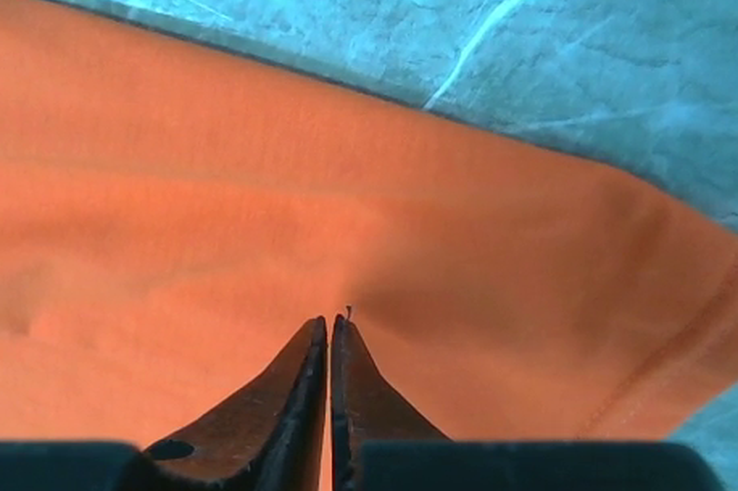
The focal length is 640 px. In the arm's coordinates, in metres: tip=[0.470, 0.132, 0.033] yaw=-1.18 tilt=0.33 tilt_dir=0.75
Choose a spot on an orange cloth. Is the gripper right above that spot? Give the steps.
Orange cloth: pixel (145, 195)
Going straight down, the gripper lands at: (338, 295)
Error right in the image ≈ -0.046 m
Error up in the image ≈ 0.027 m
Image right, in the arm's axes = (cos(yaw), sin(yaw)) = (cos(-1.18), sin(-1.18)) = (0.381, -0.925)
Image up, in the arm's axes = (-sin(yaw), cos(yaw)) = (0.925, 0.381)
Move = error right × image right + error up × image up = -0.046 × (0.381, -0.925) + 0.027 × (0.925, 0.381) = (0.007, 0.053) m
New position = tip + move = (0.470, 0.132) + (0.007, 0.053) = (0.477, 0.185) m
Distance to move = √(0.007² + 0.053²) = 0.053 m
Lined up (within 0.02 m)? 0.053 ≥ 0.02, so no
